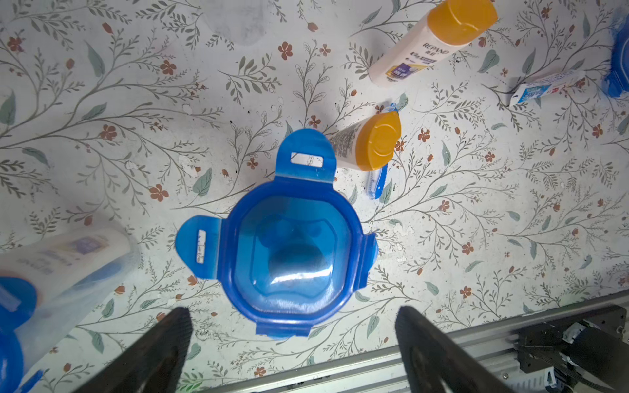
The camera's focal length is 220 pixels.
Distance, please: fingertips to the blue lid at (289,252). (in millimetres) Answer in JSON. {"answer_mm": 32}
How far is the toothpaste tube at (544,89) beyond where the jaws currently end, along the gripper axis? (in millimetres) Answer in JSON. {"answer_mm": 253}
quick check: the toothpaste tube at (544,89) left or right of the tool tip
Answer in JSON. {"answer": "right"}
